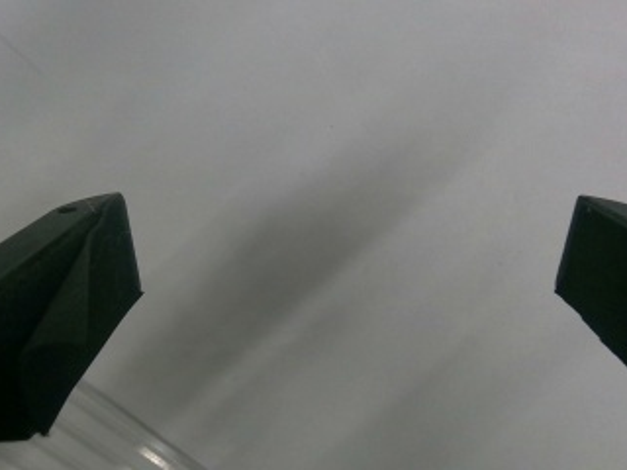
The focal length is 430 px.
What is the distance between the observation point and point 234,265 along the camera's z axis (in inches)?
5.42

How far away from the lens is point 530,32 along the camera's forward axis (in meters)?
0.129

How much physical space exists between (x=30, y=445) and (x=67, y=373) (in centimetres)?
10.8

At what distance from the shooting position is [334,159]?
0.132 metres

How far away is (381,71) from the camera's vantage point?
0.417 ft

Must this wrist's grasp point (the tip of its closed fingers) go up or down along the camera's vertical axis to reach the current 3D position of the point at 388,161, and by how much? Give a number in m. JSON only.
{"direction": "up", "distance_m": 0.019}

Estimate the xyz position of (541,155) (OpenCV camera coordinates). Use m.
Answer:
(0.077, -0.027, 0.140)

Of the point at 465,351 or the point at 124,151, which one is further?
the point at 465,351

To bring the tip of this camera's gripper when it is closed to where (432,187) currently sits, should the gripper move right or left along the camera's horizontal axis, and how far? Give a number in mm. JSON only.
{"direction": "right", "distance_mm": 31}

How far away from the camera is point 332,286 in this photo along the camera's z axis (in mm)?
143

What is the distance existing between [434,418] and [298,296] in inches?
2.92

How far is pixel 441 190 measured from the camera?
5.47 inches

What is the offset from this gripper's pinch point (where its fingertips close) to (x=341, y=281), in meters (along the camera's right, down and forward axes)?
(0.001, 0.020, 0.036)

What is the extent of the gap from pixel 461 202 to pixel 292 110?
0.063 metres

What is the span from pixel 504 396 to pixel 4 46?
0.655 ft

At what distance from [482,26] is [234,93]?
78mm

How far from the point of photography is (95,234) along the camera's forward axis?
0.073 m

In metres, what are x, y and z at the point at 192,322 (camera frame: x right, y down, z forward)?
(-0.039, 0.029, 0.141)

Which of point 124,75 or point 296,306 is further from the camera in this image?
point 296,306

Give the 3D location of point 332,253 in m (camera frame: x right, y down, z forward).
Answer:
(0.006, 0.006, 0.140)

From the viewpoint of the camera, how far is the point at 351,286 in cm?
14.4

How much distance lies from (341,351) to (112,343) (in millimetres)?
76

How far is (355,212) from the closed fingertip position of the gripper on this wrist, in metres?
0.031

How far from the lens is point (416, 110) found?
0.431 feet

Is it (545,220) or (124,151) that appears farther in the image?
(545,220)
